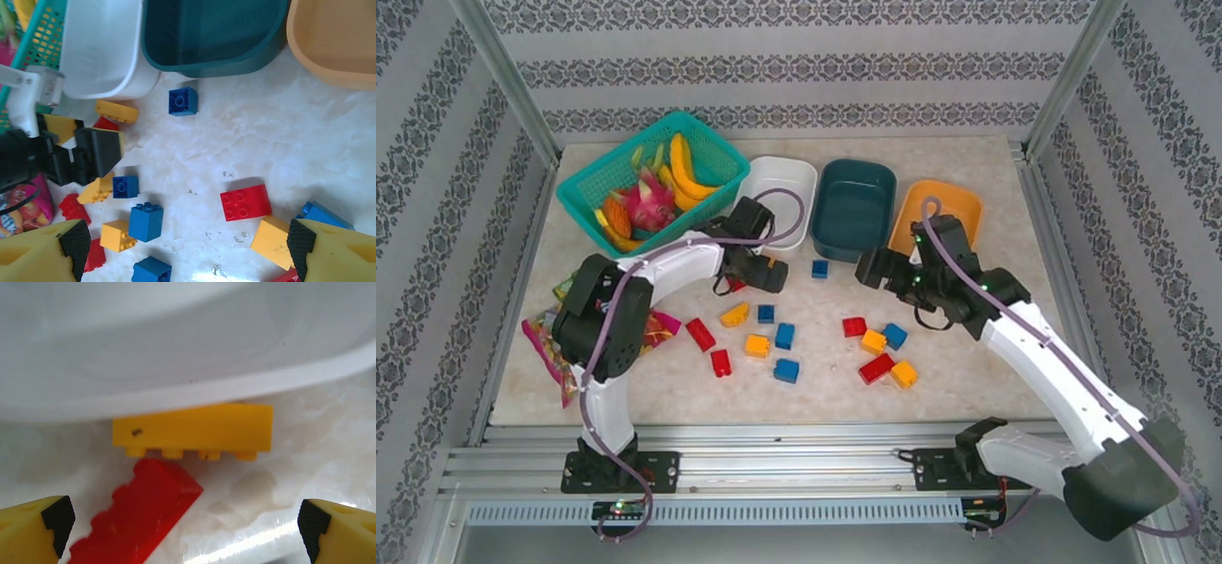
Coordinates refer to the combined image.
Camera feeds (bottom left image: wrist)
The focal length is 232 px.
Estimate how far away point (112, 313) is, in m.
0.12
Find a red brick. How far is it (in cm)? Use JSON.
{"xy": [141, 517], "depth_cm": 9.9}
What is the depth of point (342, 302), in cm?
12.0
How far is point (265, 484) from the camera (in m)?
0.12
